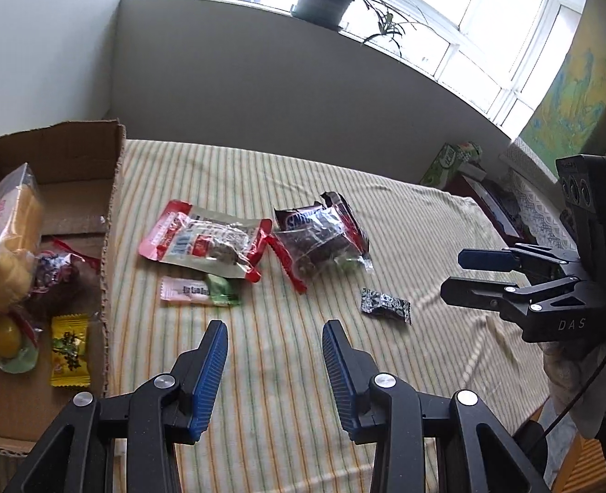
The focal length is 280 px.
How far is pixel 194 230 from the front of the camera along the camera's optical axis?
220 millimetres

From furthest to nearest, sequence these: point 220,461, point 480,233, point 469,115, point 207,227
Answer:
point 469,115 > point 480,233 > point 207,227 > point 220,461

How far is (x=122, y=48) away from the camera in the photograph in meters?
0.447

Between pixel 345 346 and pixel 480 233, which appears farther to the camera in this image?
pixel 480 233

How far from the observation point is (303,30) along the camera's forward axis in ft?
1.808

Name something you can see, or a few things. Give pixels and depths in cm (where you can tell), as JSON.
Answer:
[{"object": "pink candy", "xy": [185, 292], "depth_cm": 18.5}, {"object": "cardboard box", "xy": [110, 243]}, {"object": "red-and-clear packet", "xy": [208, 243]}, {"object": "yellow candy", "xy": [71, 356], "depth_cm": 10.9}, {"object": "green carton", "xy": [452, 163], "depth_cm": 90.4}, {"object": "green candy", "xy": [223, 290], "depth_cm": 19.8}]

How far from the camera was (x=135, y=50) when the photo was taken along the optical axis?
0.466 metres

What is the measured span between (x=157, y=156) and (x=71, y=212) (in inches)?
4.83

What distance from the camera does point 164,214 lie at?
0.746ft

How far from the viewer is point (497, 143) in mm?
967

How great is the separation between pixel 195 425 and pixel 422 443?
0.060 metres

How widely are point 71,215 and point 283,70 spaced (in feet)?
2.080

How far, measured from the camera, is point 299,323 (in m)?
0.207

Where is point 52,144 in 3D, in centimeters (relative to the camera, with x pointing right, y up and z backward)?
(-23.2, 10.0, -17.4)

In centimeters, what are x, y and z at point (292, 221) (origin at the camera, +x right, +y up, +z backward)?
(-0.9, 2.2, -25.0)

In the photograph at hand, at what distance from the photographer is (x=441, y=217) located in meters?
0.429

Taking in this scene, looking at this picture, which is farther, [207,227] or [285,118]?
[285,118]

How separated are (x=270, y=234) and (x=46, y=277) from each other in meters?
0.174
